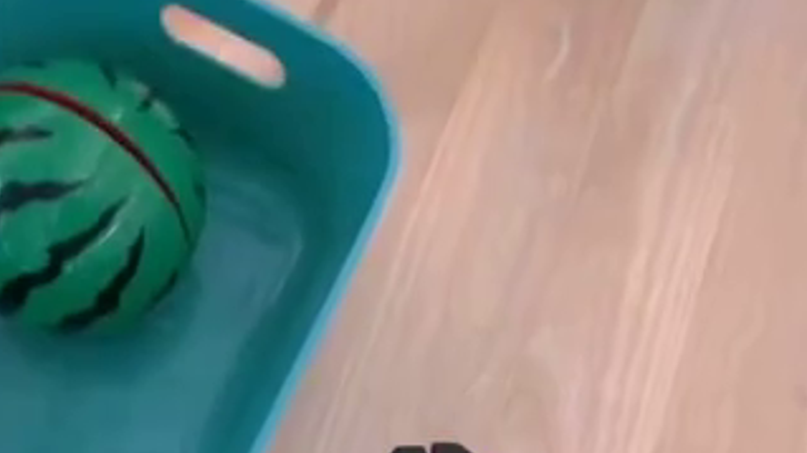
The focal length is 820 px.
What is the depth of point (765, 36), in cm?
27.9
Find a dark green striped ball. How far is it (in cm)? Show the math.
Pixel: (67, 188)
Edge pixels: (67, 62), (67, 330)
Size in pixels = 330 − 62 = 268 px
True size ≈ 5.6 cm
Depth = focal length × true size ÷ size in pixels = 820 × 5.6 ÷ 268 = 17.1 cm
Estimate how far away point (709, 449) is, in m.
0.237
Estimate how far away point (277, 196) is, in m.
0.229
